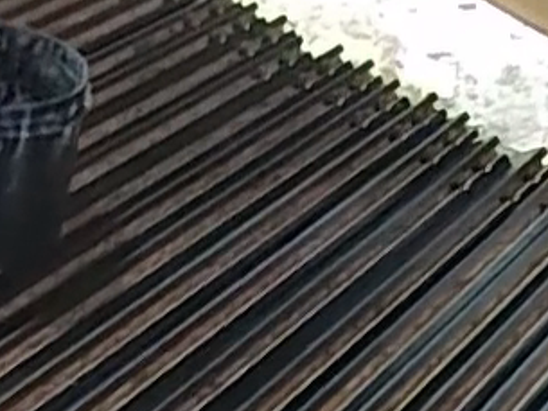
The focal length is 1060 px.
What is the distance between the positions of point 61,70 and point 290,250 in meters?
0.127

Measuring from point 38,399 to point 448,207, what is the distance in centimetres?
20.8

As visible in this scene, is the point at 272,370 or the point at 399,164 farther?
the point at 399,164

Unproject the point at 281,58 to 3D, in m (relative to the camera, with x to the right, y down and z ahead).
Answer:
(0.004, -0.083, 0.602)

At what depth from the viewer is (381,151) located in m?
0.531

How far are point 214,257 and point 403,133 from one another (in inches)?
5.05

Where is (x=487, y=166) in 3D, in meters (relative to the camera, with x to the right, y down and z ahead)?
(0.108, -0.020, 0.530)

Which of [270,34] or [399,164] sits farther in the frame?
[270,34]

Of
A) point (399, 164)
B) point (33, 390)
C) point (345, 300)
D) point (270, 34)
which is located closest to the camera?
point (33, 390)

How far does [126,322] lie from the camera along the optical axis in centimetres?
44.3

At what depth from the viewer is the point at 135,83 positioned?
1.921ft

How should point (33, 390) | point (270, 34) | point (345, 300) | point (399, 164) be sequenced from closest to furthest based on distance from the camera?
1. point (33, 390)
2. point (345, 300)
3. point (399, 164)
4. point (270, 34)

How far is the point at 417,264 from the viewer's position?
476mm

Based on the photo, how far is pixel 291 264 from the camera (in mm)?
478

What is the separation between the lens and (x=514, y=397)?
0.425 metres

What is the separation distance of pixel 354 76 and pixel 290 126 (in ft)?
0.191

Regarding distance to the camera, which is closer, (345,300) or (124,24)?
(345,300)

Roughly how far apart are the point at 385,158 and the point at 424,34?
20.6 centimetres

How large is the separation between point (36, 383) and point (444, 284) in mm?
178

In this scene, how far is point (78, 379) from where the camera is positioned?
0.421 meters

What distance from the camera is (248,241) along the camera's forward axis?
488 millimetres

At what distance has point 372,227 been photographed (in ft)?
1.628

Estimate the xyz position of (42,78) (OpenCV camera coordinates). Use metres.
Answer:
(-0.101, -0.056, 0.476)
